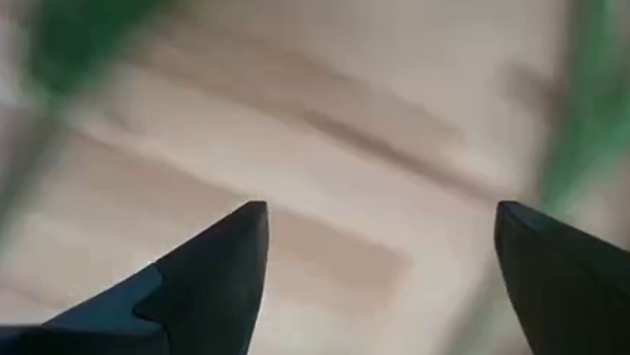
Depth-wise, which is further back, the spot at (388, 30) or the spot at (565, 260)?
the spot at (388, 30)
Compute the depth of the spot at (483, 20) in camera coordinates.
0.146 meters
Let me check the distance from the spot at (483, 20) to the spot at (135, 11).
0.109 meters
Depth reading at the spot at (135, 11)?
0.153 meters
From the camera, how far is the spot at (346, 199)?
0.184 meters
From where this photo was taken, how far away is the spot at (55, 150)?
0.182 meters
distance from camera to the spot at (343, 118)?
0.167 meters
